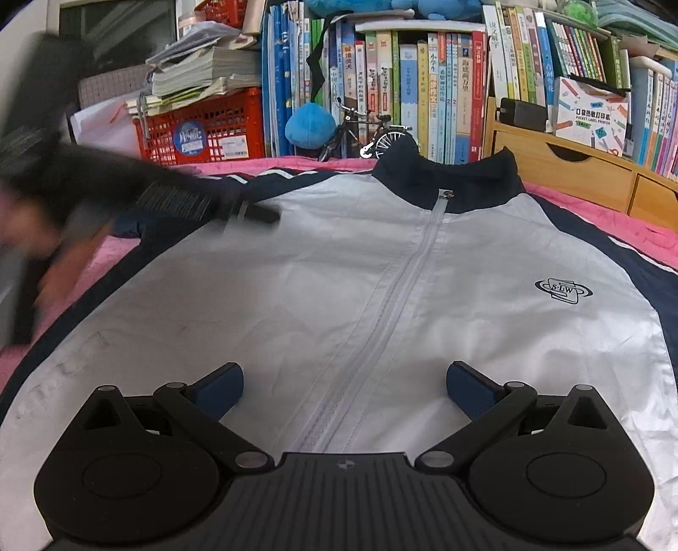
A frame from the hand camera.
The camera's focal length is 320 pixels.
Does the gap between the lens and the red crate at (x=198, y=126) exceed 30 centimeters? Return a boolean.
True
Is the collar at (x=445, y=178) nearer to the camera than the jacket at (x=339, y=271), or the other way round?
The jacket.
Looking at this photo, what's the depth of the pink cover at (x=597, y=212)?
31.9 centimeters.
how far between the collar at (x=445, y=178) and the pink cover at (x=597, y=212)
22.5 centimeters.
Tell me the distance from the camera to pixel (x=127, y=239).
30.1 centimeters.
